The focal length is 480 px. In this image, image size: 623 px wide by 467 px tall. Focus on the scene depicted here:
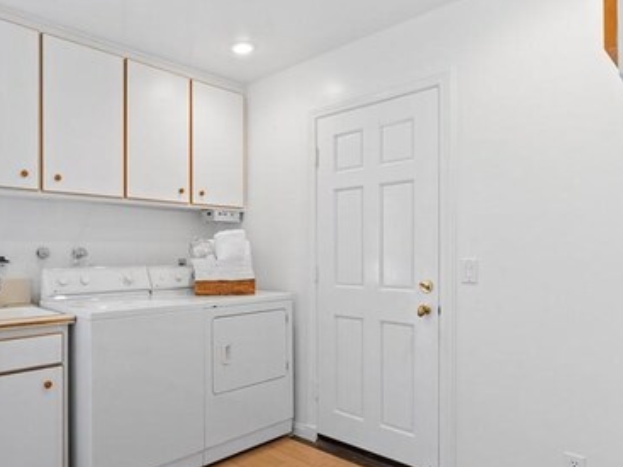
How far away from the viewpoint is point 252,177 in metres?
3.38

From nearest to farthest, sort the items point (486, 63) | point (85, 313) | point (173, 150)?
point (85, 313) → point (486, 63) → point (173, 150)

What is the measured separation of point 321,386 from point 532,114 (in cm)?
184

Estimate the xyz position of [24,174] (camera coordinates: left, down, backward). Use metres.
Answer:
(1.44, -0.30, -2.18)

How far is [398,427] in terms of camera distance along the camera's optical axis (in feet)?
8.71

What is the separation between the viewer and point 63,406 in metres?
2.03

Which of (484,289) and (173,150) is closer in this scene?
(484,289)

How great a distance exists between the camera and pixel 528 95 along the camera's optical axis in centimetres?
231

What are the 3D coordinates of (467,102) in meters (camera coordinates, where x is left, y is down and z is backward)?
(-0.72, -0.62, -2.48)

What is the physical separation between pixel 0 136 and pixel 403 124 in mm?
2053

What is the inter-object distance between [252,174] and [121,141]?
1016 millimetres

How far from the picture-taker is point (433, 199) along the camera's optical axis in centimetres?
257

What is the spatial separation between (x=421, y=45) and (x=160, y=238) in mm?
1943

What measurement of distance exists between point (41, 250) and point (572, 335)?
2.63 metres

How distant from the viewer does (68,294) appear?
2473 mm

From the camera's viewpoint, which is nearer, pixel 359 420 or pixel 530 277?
pixel 530 277

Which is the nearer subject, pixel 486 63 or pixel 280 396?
pixel 486 63

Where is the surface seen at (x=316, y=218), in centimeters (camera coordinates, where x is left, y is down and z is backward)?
(-1, -9, -303)

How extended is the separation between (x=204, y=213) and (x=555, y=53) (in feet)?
7.26

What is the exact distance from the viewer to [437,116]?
8.44 feet

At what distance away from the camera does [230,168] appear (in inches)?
128

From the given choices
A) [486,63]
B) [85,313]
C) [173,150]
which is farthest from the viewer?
[173,150]

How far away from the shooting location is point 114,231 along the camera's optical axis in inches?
113
